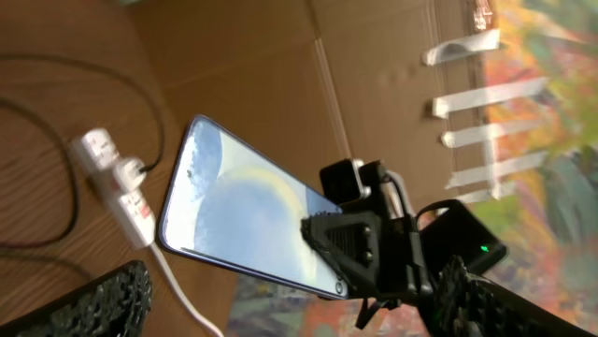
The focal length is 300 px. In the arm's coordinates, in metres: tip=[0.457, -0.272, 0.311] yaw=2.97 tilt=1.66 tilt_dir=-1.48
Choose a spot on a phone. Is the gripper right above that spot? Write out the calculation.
Phone: pixel (237, 206)
Where the gripper would land: left of the picture
Offset right in the picture ≈ -0.011 m (as if seen from straight overhead; perspective puts the point's pixel right of the landing spot)
Offset up in the picture ≈ 0.070 m
Picture right, in the arm's axes = (cos(yaw), sin(yaw)) = (cos(2.97), sin(2.97)) = (-0.985, 0.171)
Picture up, in the arm's axes = (-sin(yaw), cos(yaw)) = (-0.171, -0.985)
Move = offset right × picture right + offset up × picture up = -0.011 × (-0.985, 0.171) + 0.070 × (-0.171, -0.985) = (-0.001, -0.071) m
Target = tip + move = (0.457, -0.272) + (-0.001, -0.071) = (0.456, -0.343) m
Distance to move = √((-0.001)² + (-0.071)²) = 0.071 m
Lined up (within 0.02 m)? 0.071 ≥ 0.02, so no
